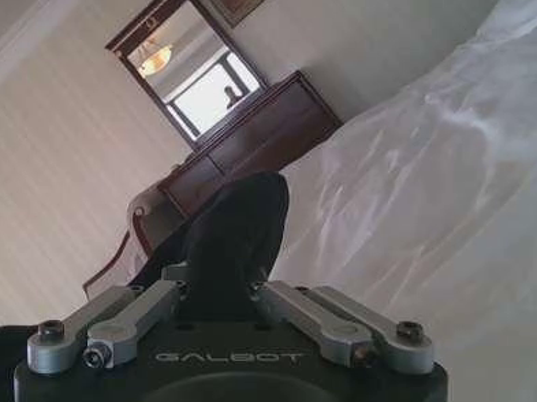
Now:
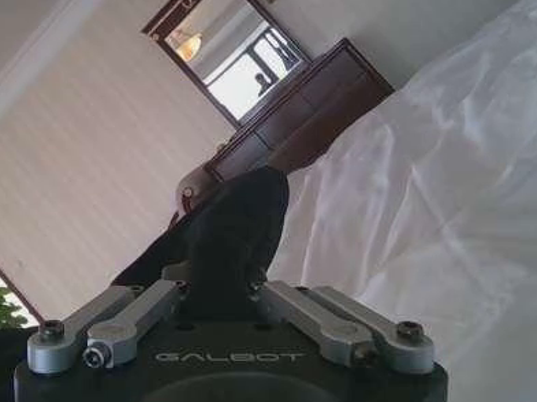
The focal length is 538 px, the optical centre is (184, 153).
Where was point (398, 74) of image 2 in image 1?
[348, 105]
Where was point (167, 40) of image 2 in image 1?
[129, 58]
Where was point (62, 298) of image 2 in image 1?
[14, 303]
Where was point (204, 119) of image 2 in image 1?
[161, 138]
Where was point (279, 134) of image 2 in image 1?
[231, 160]
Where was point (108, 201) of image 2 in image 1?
[65, 212]
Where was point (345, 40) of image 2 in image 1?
[297, 72]
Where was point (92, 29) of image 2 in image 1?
[56, 41]
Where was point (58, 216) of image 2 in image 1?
[15, 224]
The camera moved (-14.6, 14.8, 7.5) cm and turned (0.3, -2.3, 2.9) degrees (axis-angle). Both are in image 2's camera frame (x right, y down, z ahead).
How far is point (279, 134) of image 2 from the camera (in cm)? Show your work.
Same point in image 1: (231, 160)
Lens distortion: small
Without the rotation = (231, 160) rotated by (-0.3, 2.3, -2.9) degrees = (253, 160)
Parallax in x = 253 − 279 = -26 px
Pixels from centre = 253 − 184 = 69 px
Depth = (focal length × move right − pixels from centre × move ahead) ÷ parallax = (538 × (-14.6) − 69 × 7.5) ÷ (-26) = (-7854.8 − 517.5) ÷ (-26) = -8372.3 ÷ (-26) = 322.0 cm
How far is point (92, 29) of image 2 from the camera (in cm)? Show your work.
Same point in image 1: (56, 41)
Lens distortion: small
Without the rotation = (56, 41) rotated by (-0.3, 2.3, -2.9) degrees = (73, 51)
Parallax in y = 51 − 29 = 22 px
Pixels from centre = 51 − 153 = -102 px
Depth = (focal length × move down − pixels from centre × move ahead) ÷ parallax = (538 × 14.8 − (-102) × 7.5) ÷ 22 = (7962.4 − (-765)) ÷ 22 = 8727.4 ÷ 22 = 396.7 cm
